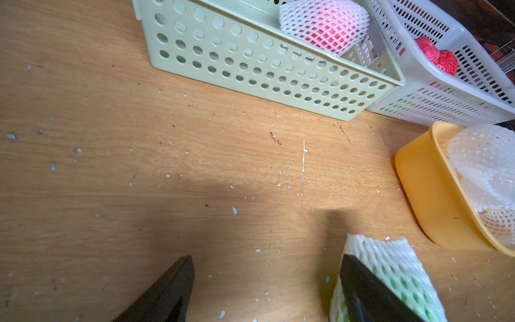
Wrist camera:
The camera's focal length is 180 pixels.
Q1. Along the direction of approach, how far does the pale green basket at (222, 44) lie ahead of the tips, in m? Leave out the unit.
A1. 0.129

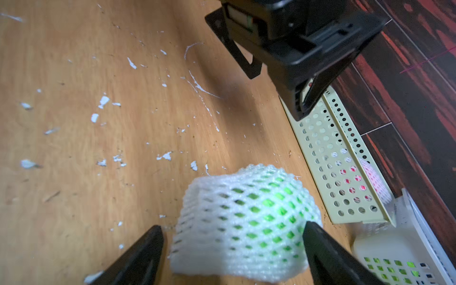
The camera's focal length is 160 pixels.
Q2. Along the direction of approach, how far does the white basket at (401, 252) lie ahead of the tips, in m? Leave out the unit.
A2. 0.080

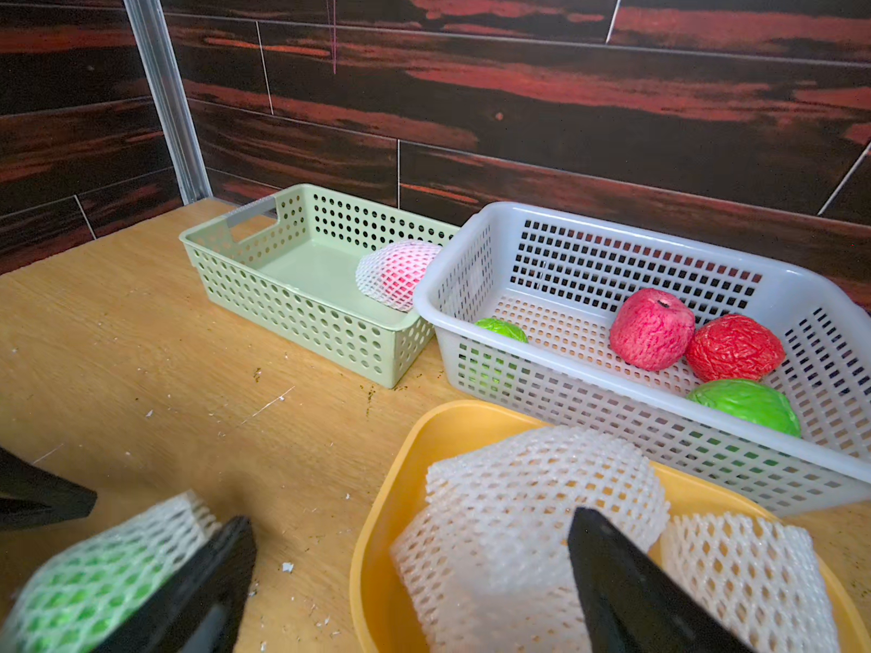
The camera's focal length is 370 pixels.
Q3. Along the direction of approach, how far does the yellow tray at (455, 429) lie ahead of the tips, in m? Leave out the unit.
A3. 0.153

